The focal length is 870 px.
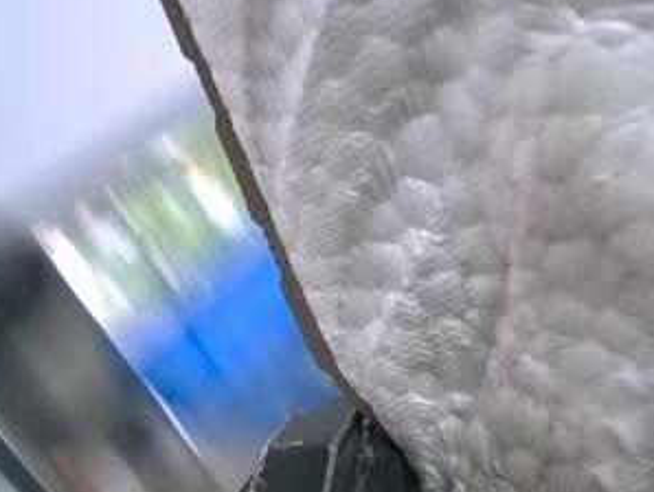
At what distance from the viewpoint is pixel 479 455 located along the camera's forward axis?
0.07 m

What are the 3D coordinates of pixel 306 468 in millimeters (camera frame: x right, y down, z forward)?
(-2, 18, 71)

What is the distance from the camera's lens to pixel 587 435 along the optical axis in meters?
0.06

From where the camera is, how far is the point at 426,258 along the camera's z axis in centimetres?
6.7

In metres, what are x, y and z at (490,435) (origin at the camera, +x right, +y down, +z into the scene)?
(0.013, 0.015, 0.066)

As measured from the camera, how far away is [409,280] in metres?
0.07

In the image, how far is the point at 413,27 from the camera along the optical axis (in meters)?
0.06

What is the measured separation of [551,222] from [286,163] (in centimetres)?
2.4

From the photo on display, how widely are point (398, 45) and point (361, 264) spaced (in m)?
0.02

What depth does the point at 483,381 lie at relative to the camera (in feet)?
0.22

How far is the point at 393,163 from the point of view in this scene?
0.223ft

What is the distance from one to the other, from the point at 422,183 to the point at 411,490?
0.086ft

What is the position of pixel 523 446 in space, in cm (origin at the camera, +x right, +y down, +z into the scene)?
(1.5, 1.5, 6.4)

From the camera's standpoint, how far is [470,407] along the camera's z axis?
0.07m

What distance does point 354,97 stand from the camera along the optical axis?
0.223 ft
